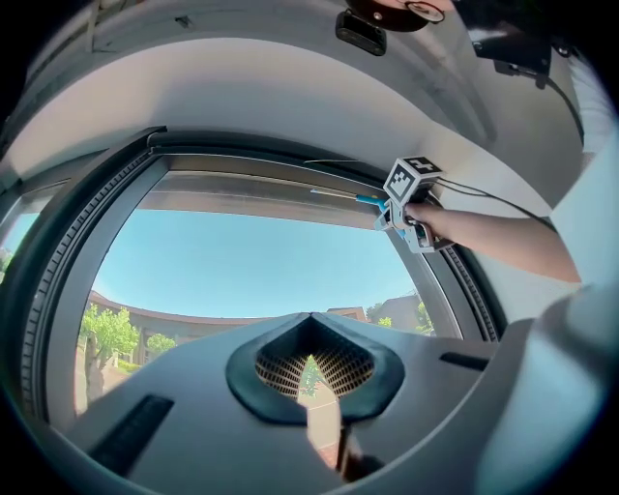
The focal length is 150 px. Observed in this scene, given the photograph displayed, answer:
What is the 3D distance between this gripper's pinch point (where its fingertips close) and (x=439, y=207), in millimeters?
264

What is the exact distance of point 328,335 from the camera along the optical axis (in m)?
0.079

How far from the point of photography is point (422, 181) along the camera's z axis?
0.589 feet

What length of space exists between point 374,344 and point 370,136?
53.0 cm

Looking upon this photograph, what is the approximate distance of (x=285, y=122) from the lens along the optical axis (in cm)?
32.6

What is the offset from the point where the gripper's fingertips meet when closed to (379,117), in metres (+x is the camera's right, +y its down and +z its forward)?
(0.198, -0.432, 0.216)

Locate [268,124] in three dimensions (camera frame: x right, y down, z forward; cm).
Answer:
(-11.2, -33.0, 32.4)

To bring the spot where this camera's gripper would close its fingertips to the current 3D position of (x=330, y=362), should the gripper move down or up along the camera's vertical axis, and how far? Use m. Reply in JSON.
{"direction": "down", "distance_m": 0.023}

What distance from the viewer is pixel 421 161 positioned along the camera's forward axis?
0.635 ft

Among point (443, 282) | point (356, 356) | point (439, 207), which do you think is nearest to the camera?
point (356, 356)

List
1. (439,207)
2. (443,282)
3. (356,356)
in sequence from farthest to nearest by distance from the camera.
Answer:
1. (443,282)
2. (439,207)
3. (356,356)

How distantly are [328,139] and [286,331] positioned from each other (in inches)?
19.07

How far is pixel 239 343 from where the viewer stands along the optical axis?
60 mm

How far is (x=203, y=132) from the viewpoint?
295 mm

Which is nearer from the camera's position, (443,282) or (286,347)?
(286,347)

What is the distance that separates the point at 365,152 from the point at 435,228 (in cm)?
36.4

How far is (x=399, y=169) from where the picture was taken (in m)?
0.208

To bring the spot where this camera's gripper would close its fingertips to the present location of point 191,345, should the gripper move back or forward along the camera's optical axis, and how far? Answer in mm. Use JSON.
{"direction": "back", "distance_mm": 58}

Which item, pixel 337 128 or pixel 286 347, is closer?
pixel 286 347

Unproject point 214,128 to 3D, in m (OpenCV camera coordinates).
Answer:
(-0.262, -0.324, 0.295)

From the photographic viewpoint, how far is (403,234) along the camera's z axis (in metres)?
0.263

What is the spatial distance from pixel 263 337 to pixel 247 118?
0.471 metres

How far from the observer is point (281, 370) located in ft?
0.234

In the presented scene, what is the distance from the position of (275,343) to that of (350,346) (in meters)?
0.039

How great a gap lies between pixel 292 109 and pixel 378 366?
48.3cm

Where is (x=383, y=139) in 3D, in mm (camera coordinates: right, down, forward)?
(240, -346, 387)

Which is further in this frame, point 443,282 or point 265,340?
point 443,282
